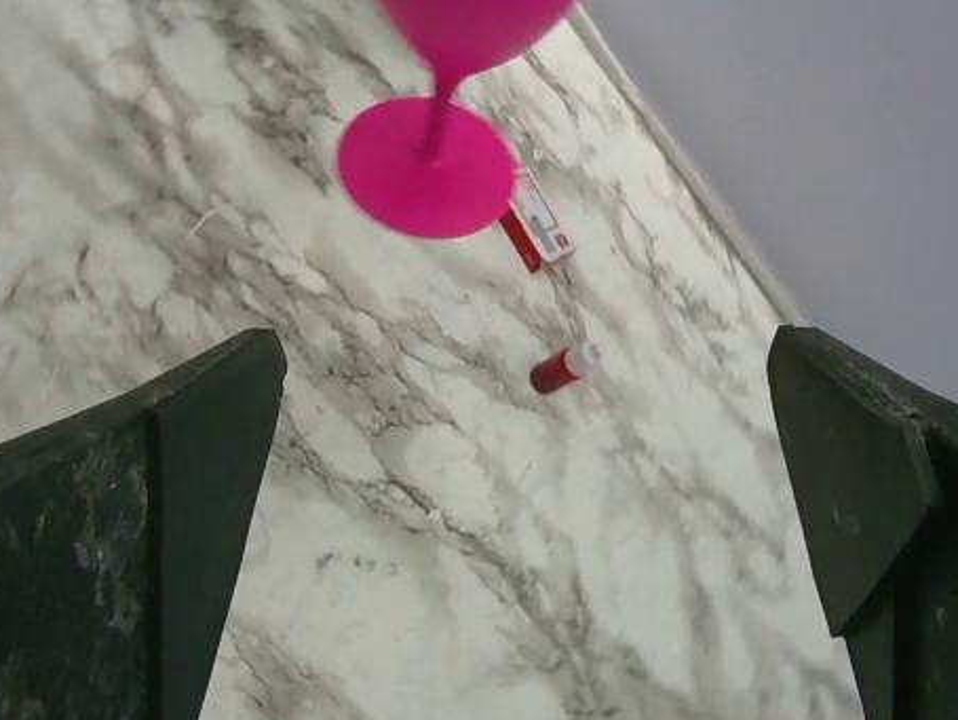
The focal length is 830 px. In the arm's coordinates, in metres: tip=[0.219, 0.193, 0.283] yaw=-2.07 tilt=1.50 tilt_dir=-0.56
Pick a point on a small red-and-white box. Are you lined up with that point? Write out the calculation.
Small red-and-white box: pixel (532, 226)
Spot straight below the gripper: (103, 598)
Error right in the picture ≈ 0.196 m
Error up in the picture ≈ 0.253 m
Picture right, in the arm's axes = (cos(yaw), sin(yaw)) = (cos(-2.07), sin(-2.07)) = (-0.479, -0.878)
Picture up, in the arm's axes = (-sin(yaw), cos(yaw)) = (0.878, -0.479)
Move = error right × picture right + error up × picture up = 0.196 × (-0.479, -0.878) + 0.253 × (0.878, -0.479) = (0.128, -0.293) m
New position = tip + move = (0.219, 0.193) + (0.128, -0.293) = (0.347, -0.100) m
Distance to move = √(0.128² + (-0.293)²) = 0.320 m
Lined up (within 0.02 m)? 0.320 ≥ 0.02, so no
